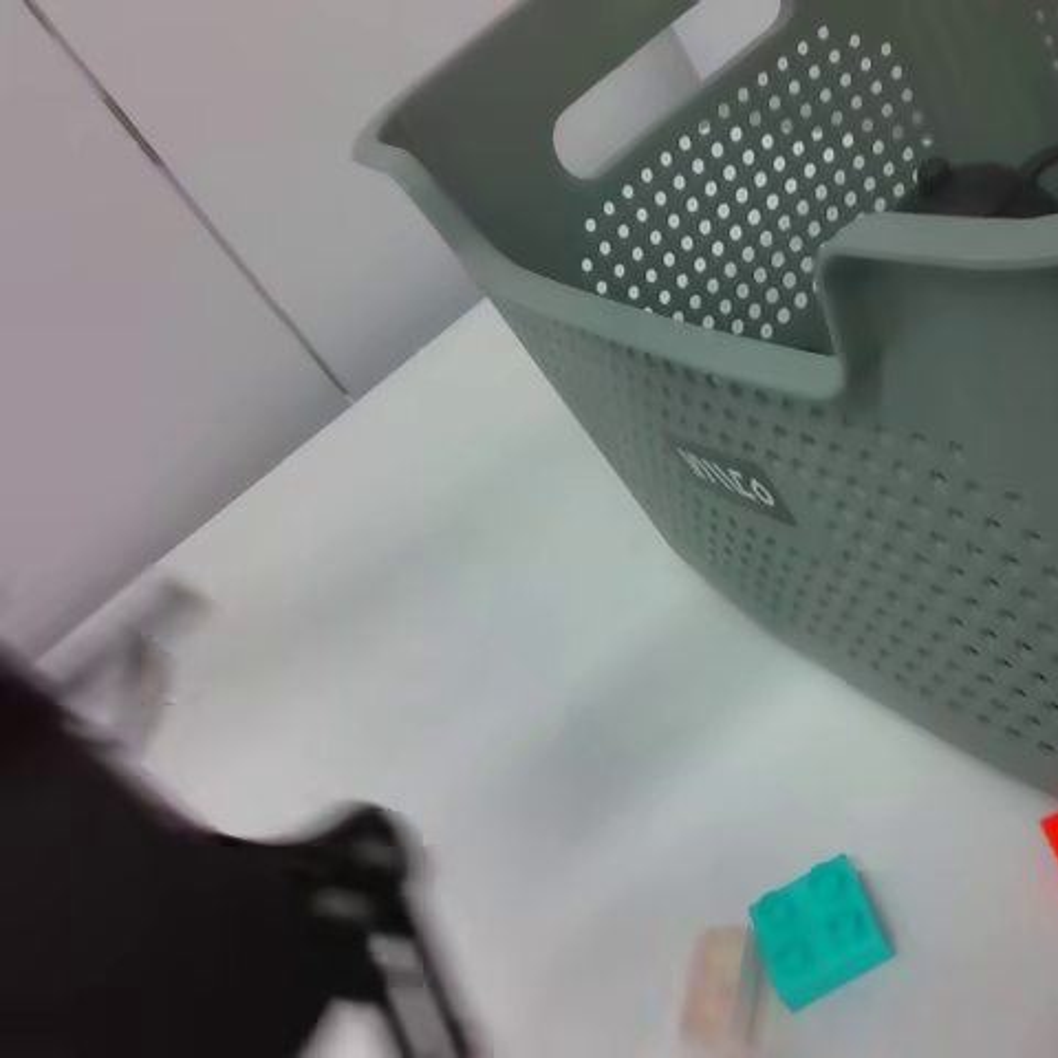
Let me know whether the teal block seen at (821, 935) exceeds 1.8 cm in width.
Yes
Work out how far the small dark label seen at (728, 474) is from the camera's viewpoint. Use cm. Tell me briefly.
The small dark label seen at (728, 474) sits about 35 cm away.
